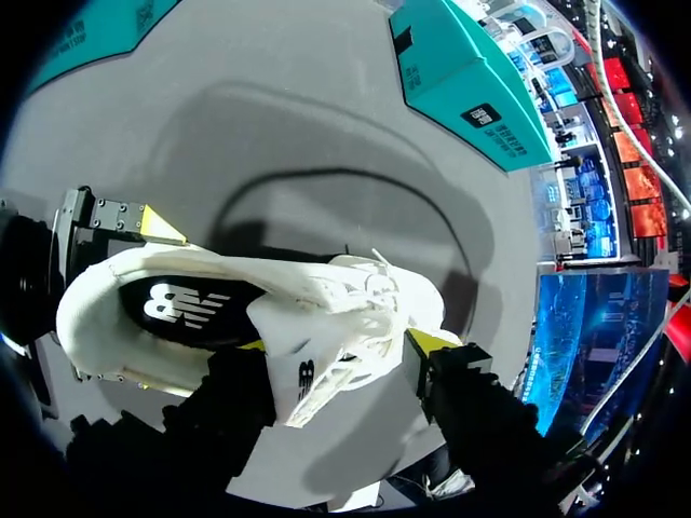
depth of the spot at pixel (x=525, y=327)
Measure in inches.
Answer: 20.3 in
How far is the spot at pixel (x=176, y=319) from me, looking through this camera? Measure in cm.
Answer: 11.2 cm
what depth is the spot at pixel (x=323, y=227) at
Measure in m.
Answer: 0.213 m
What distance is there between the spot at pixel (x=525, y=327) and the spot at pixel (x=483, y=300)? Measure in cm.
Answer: 36.3 cm
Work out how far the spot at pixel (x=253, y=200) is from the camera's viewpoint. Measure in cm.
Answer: 18.1 cm
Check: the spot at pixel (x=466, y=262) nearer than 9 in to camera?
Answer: nope
